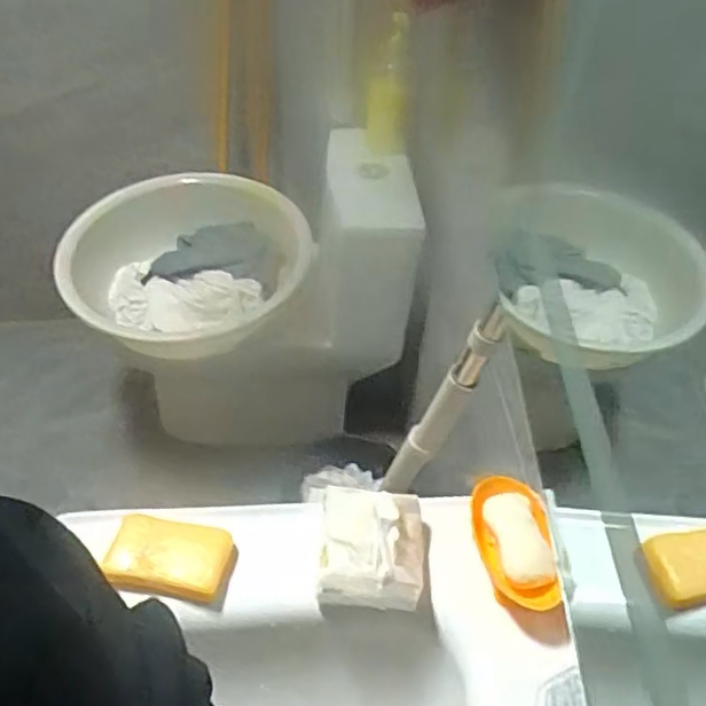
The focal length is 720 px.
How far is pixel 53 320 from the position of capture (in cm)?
182.5

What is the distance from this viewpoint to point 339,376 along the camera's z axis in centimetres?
153.2

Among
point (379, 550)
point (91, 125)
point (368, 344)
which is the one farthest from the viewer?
point (91, 125)

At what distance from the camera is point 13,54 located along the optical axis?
63.18 inches

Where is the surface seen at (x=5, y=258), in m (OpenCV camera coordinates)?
(-0.860, -0.234, 1.787)

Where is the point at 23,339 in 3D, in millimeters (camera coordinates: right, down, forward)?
(-839, -34, 1841)

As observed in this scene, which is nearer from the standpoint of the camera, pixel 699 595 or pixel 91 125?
pixel 699 595

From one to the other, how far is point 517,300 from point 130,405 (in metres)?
0.995

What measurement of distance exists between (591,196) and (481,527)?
0.951m

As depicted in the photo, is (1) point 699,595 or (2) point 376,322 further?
(2) point 376,322

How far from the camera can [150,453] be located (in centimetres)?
177.6

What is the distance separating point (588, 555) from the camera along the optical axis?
68.6 centimetres

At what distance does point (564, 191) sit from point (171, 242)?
79.4 cm

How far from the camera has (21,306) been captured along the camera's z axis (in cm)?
182.8

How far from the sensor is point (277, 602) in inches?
24.72

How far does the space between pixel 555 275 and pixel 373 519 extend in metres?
0.946

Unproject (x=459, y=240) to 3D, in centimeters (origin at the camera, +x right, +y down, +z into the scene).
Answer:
(23.9, -25.4, 162.8)

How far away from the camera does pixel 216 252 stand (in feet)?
4.674

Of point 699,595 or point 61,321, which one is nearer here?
point 699,595

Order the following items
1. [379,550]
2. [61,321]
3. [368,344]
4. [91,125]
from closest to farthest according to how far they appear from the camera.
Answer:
[379,550] < [368,344] < [91,125] < [61,321]

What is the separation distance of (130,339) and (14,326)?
0.755 metres

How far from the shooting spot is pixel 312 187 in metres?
1.543

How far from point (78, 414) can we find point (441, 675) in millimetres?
1417
